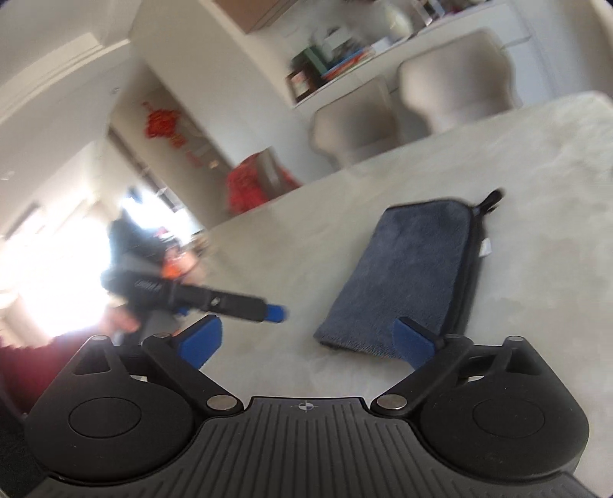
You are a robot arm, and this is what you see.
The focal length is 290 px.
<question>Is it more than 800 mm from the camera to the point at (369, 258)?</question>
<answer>No.</answer>
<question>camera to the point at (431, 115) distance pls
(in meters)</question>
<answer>Around 0.915 m.</answer>
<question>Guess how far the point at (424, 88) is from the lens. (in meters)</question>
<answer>Around 0.861 m.</answer>
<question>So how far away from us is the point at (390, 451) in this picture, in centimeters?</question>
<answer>Around 4.3 cm.</answer>
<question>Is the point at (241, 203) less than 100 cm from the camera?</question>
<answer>No.</answer>
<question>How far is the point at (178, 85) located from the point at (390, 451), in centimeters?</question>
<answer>Around 215.7 cm.</answer>
